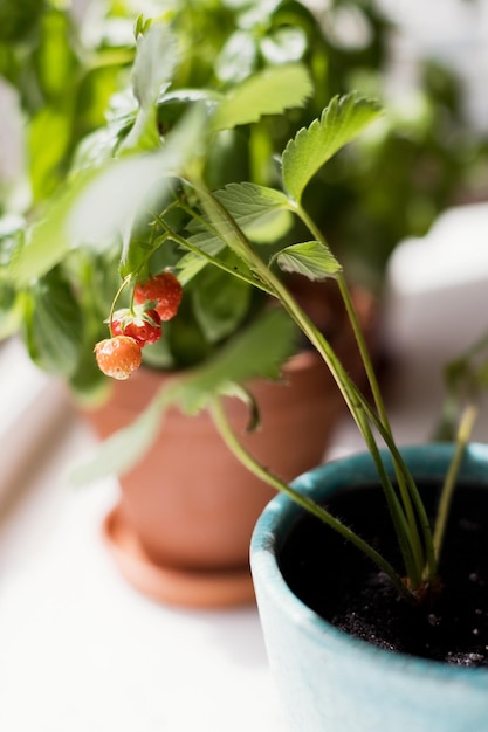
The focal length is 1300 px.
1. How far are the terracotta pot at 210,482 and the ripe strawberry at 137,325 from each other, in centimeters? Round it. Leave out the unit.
27
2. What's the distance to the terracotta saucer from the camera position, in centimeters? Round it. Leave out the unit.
76
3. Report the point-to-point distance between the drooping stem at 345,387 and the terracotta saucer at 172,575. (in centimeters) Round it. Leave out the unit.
29
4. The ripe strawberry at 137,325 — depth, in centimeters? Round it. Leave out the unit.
47
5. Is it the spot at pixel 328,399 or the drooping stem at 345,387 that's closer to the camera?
drooping stem at 345,387
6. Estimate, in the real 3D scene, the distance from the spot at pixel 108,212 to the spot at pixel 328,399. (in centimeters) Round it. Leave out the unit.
36
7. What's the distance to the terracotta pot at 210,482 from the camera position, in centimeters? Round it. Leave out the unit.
73
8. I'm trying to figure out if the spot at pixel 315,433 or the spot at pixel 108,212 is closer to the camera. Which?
spot at pixel 108,212
